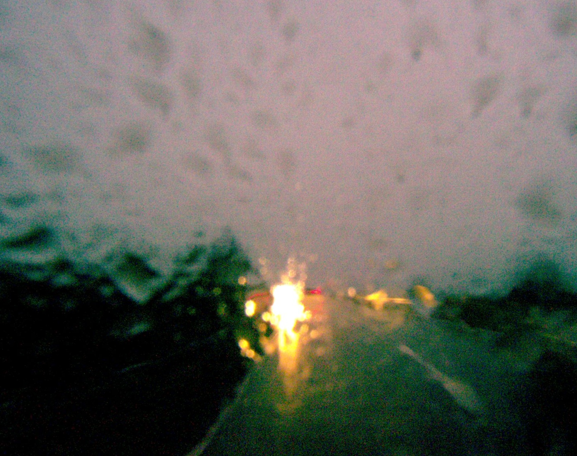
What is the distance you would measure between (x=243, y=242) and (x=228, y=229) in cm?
179

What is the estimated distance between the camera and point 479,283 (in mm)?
54652

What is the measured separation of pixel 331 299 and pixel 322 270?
47.7m

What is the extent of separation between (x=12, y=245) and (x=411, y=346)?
1562 centimetres

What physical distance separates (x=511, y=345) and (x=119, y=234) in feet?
54.5

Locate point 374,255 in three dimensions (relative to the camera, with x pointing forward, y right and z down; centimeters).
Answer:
(310, 76, 24)

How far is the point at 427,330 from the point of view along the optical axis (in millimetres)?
12063

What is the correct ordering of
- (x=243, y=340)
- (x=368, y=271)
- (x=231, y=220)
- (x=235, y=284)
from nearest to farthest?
1. (x=368, y=271)
2. (x=243, y=340)
3. (x=235, y=284)
4. (x=231, y=220)

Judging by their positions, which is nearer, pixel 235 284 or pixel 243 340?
pixel 243 340

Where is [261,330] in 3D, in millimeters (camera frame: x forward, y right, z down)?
(15135, -1060, 4302)

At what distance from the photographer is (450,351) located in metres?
8.31

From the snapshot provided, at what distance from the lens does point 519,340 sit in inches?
375

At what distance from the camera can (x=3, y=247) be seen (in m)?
14.5

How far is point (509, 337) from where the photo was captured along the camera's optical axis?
9960mm

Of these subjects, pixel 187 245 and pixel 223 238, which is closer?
pixel 223 238

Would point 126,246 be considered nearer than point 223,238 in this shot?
Yes

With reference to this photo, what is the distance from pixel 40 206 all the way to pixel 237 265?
48.7 ft

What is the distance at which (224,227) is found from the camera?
34183mm

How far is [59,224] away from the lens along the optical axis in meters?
14.2

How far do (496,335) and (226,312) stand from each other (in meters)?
16.7

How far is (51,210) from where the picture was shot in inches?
569

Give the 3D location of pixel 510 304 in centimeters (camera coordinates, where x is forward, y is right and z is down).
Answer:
(2235, 1477, 490)

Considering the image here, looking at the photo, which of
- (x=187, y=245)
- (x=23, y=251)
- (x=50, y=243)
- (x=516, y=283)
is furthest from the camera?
(x=187, y=245)
